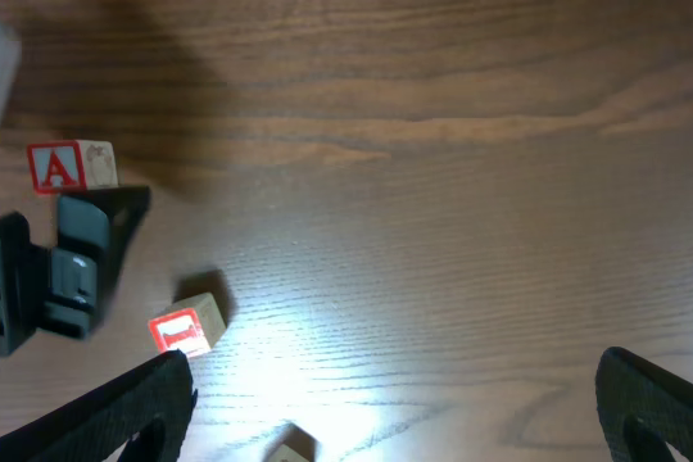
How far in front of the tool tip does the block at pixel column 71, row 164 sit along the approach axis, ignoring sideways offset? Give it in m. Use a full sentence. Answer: Measured along the approach axis, the fingertips are short of the block at pixel column 71, row 164 by 0.149 m.
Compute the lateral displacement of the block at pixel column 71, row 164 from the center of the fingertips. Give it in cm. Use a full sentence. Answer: The left-right offset of the block at pixel column 71, row 164 with respect to the end effector is 17.6 cm to the left.
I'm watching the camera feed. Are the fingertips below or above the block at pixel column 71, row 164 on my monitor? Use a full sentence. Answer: The fingertips appear below the block at pixel column 71, row 164 in the photo.
